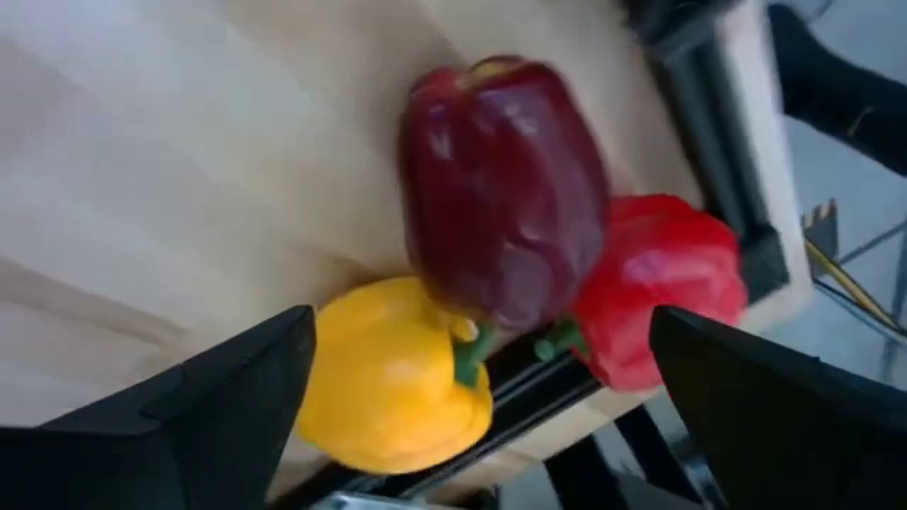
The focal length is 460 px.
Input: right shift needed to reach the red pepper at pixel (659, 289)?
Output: Yep.
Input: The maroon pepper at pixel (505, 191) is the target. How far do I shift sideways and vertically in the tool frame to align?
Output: Right 0.5 cm; up 2.5 cm.
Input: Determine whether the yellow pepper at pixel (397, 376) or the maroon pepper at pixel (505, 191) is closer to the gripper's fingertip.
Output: The maroon pepper.
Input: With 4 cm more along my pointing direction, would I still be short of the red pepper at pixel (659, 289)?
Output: Yep.
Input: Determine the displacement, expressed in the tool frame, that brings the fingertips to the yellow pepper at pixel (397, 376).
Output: Left 3.2 cm; down 5.0 cm; forward 5.5 cm.
